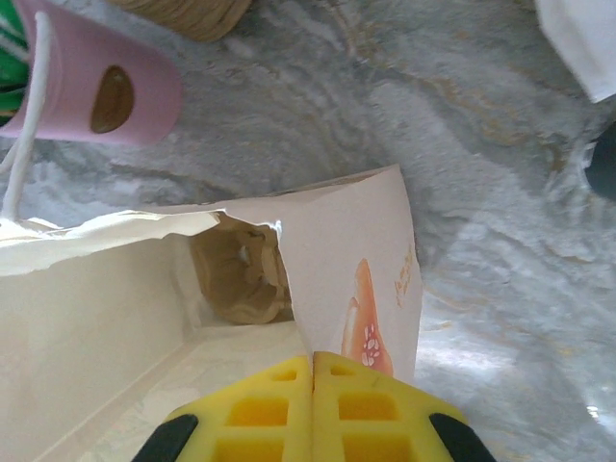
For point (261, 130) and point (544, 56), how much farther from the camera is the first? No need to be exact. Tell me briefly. Seen from the camera, point (261, 130) lies further off than point (544, 56) by about 77 millimetres.
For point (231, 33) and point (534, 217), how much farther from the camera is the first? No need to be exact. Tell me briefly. Seen from the camera, point (231, 33) lies further off than point (534, 217) by about 50 millimetres.
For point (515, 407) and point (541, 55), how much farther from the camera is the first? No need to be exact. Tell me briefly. Seen from the camera, point (515, 407) lies further off than point (541, 55) by about 48 millimetres.
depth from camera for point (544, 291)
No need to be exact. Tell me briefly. The distance between the lens and point (544, 291) is 314 millimetres.
